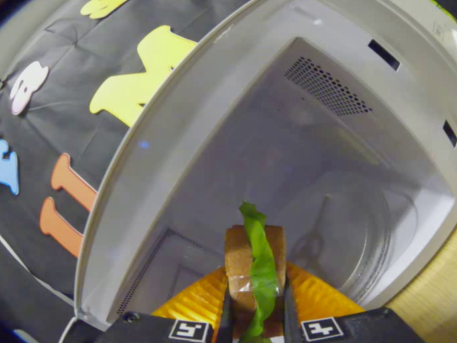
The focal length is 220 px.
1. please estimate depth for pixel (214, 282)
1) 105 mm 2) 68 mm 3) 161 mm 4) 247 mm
1)
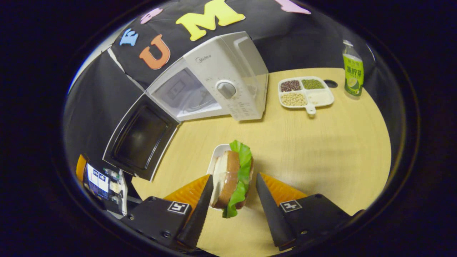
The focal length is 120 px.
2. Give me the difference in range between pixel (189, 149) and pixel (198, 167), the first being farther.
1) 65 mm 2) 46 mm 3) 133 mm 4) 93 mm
1)
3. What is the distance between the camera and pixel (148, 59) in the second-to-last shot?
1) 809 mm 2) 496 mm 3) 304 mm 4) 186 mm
2)
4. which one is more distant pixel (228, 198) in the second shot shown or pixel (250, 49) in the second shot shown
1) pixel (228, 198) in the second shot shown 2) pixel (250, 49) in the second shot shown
2)
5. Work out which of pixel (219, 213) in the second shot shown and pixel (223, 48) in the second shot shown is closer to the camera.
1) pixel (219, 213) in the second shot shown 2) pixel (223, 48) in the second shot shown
2)
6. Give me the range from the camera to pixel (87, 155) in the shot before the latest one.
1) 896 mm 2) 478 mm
2)
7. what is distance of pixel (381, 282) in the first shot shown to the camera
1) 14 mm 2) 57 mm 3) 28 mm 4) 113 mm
4)
